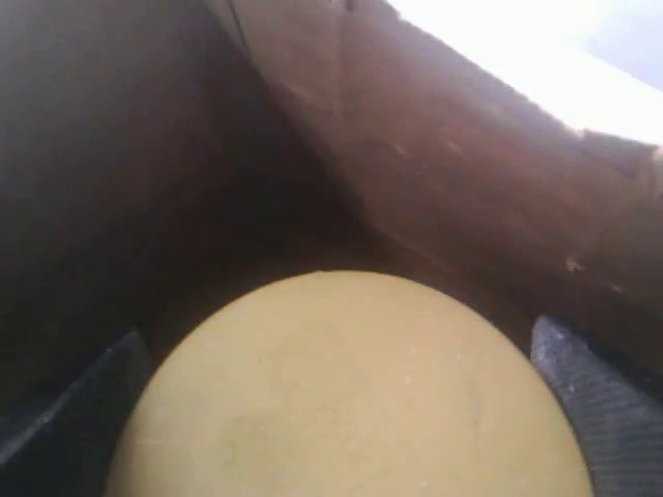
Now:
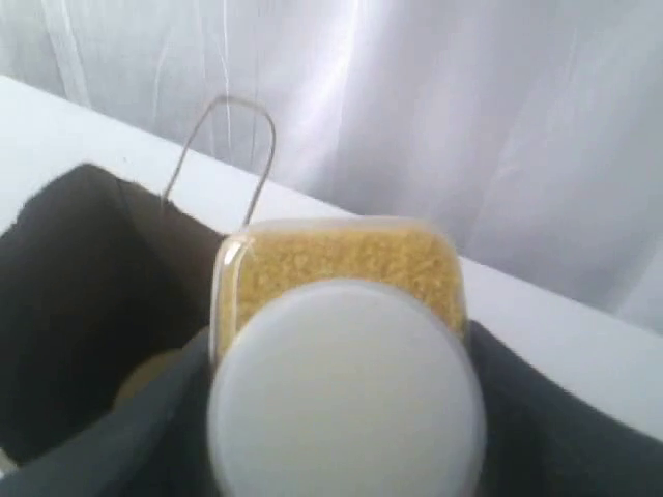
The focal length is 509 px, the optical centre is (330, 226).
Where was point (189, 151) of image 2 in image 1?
out of view
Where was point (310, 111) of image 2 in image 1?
out of view
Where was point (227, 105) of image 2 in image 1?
out of view
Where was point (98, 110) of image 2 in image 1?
out of view
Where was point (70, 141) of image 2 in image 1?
out of view
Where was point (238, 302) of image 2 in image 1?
moved
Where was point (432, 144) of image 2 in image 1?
out of view
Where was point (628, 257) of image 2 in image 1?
out of view
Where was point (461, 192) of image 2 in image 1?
out of view
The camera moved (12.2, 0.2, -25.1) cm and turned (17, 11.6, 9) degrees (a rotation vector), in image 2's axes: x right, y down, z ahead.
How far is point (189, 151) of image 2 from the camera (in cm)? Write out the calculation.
In image 1: out of view, so can't triangulate
Estimated depth ≈ 84.7 cm
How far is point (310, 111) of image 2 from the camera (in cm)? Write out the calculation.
In image 1: out of view, so can't triangulate
Estimated depth ≈ 80.1 cm
